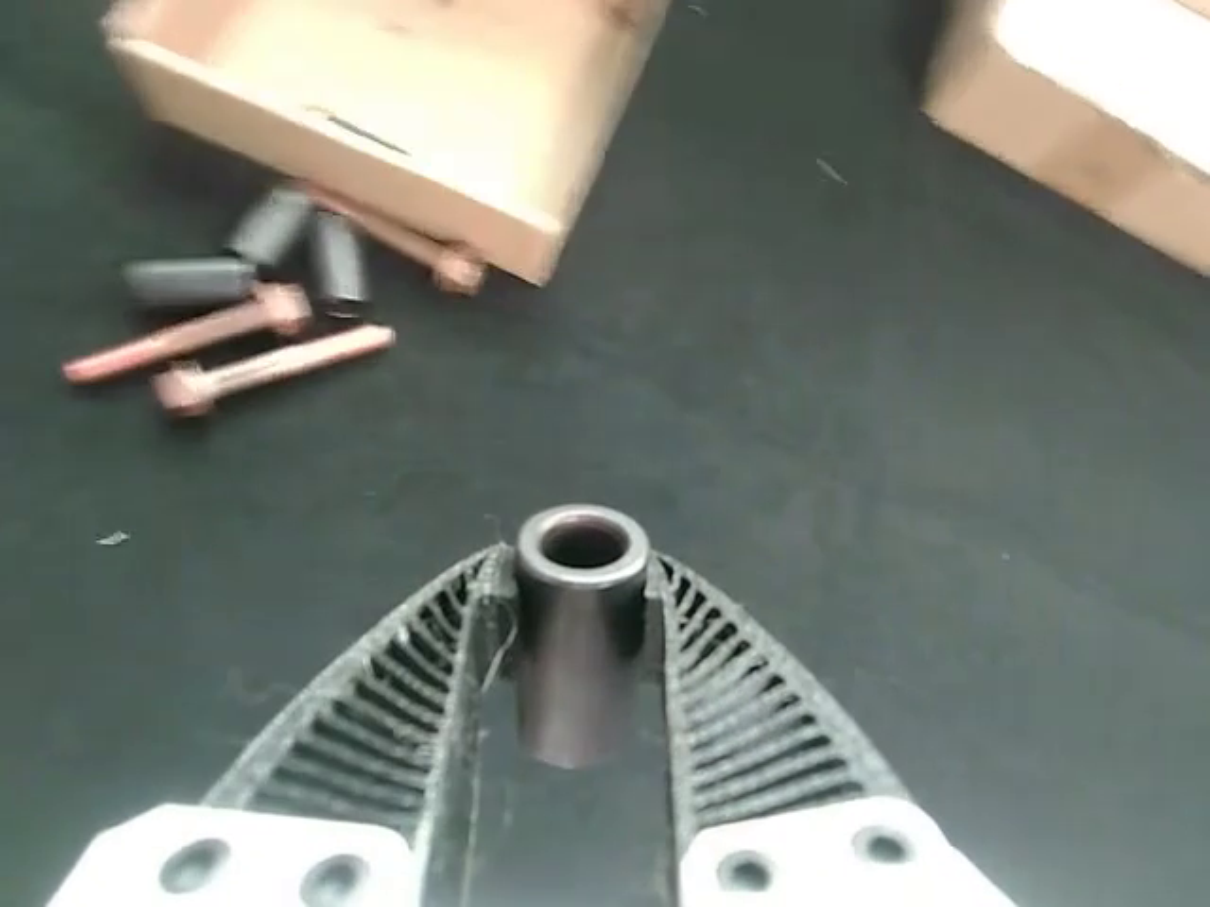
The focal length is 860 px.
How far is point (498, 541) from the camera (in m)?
0.318
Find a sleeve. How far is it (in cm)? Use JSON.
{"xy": [577, 626], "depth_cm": 12.1}
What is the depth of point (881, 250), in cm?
40.6
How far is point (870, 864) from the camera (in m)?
0.075
